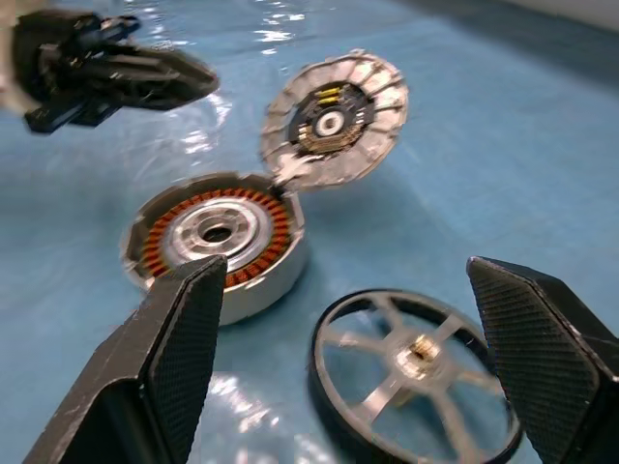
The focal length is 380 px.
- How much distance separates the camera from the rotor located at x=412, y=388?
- 13.9 centimetres.
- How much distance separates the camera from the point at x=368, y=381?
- 17.6 centimetres.
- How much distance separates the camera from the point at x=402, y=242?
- 23.4 centimetres.
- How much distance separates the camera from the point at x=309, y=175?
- 21.7 centimetres.
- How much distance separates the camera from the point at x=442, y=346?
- 15.1 centimetres.
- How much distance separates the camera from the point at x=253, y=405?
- 17.2 centimetres.
